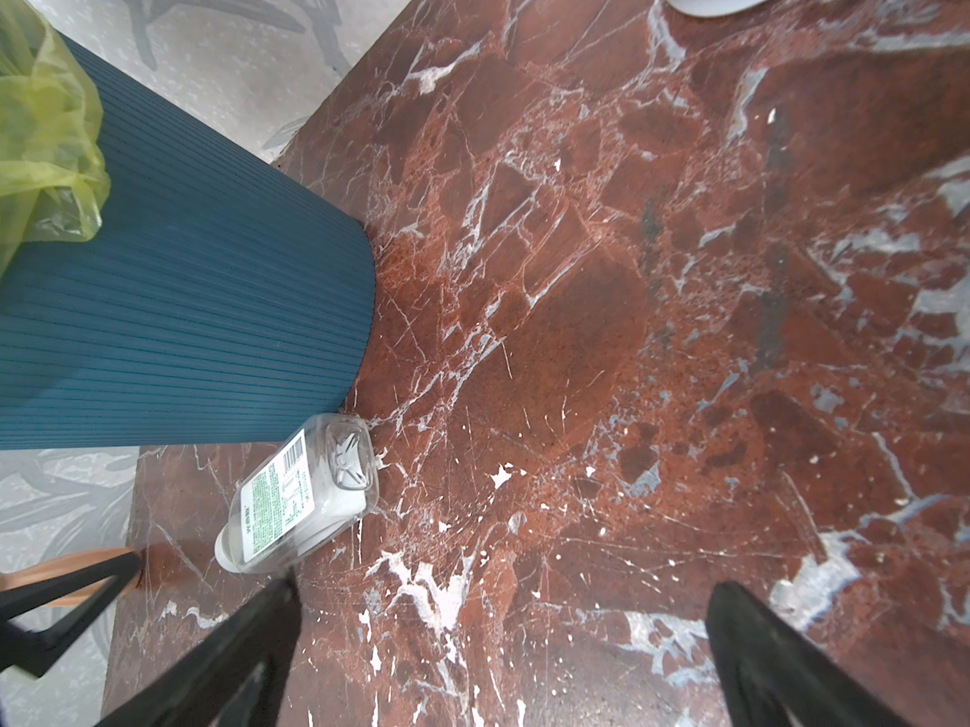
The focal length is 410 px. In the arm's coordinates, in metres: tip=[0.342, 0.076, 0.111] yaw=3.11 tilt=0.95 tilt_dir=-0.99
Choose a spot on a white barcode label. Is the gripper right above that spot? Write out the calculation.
White barcode label: pixel (278, 493)
Where the gripper would land: (647, 546)
Offset right in the picture ≈ -0.233 m
Offset up in the picture ≈ 0.020 m
Picture right, in the arm's axes = (cos(yaw), sin(yaw)) = (cos(3.11), sin(3.11)) = (-1.000, 0.032)
Picture up, in the arm's axes = (-sin(yaw), cos(yaw)) = (-0.032, -1.000)
Move = offset right × picture right + offset up × picture up = -0.233 × (-1.000, 0.032) + 0.020 × (-0.032, -1.000) = (0.232, -0.027) m
New position = tip + move = (0.342, 0.076) + (0.232, -0.027) = (0.574, 0.049) m
Length of the move = √(0.232² + (-0.027)²) = 0.234 m
Lined up (within 0.02 m)? 0.234 ≥ 0.02, so no
